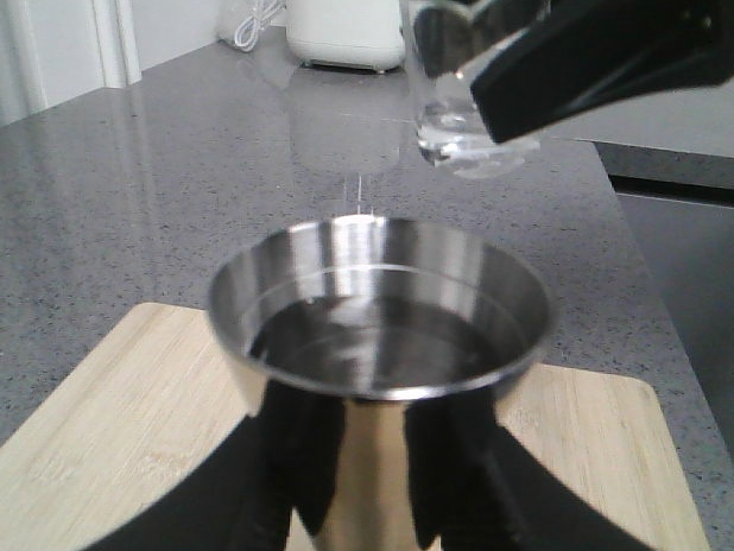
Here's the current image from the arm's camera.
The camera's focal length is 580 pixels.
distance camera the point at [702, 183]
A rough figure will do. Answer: Approx. 28 inches.
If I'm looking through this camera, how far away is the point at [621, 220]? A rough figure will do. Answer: Approx. 20 inches.
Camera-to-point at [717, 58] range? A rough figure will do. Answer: Approx. 7 inches.
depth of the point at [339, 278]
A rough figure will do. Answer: Approx. 4 inches.
